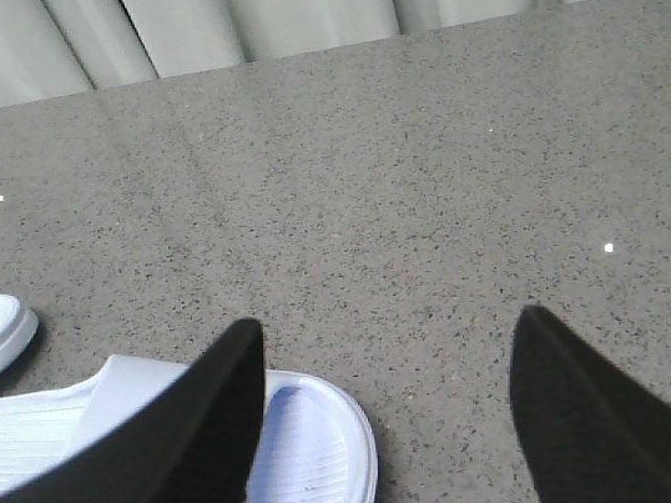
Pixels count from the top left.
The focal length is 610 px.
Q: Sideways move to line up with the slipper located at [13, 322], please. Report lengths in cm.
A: 22.3 cm left
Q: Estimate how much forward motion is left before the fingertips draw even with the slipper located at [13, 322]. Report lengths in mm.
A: 221 mm
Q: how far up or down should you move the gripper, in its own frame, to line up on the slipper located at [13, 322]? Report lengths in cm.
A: 13.2 cm down
